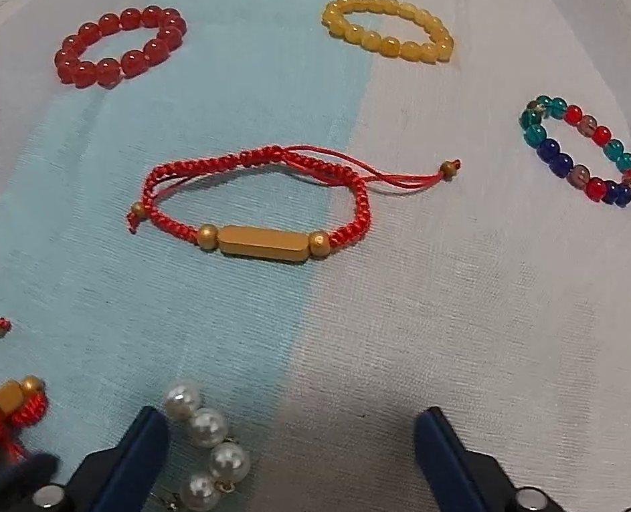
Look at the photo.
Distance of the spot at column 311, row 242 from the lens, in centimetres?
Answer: 12.8 centimeters.
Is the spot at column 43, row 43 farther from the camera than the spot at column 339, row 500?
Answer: yep
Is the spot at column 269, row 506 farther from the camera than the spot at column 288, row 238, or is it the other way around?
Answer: The spot at column 288, row 238 is more distant.
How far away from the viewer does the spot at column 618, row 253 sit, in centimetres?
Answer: That's 14.1 centimeters.
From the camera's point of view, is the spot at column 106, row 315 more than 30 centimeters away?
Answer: nope
